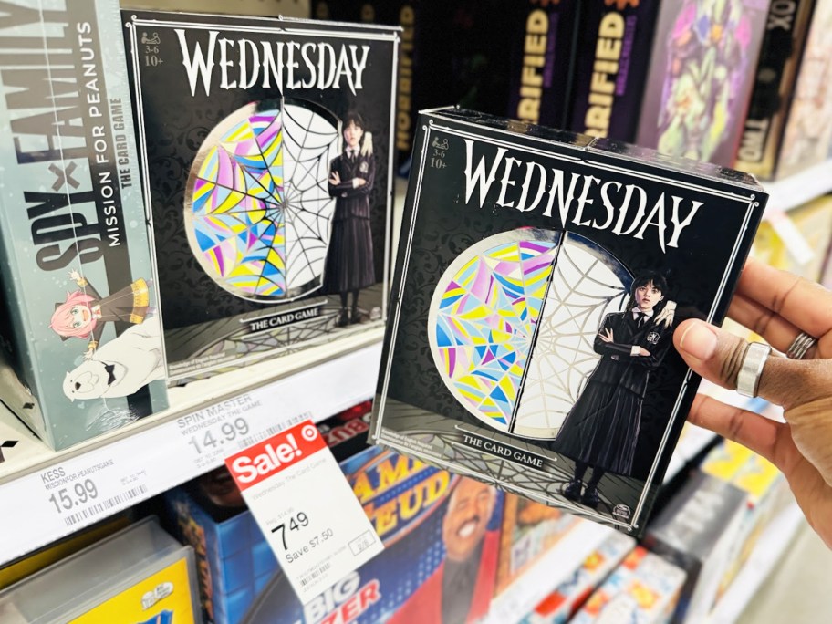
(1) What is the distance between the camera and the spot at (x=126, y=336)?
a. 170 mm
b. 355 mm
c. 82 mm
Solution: b
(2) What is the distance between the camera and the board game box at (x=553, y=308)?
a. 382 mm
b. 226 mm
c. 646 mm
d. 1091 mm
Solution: a
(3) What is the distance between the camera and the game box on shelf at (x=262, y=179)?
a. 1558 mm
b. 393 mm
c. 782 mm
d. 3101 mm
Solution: b
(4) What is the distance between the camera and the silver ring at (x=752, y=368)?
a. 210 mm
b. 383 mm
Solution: b
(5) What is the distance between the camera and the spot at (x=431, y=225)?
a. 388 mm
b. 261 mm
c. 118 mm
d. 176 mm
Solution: a
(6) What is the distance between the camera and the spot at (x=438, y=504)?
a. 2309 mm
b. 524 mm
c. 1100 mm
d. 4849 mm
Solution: b
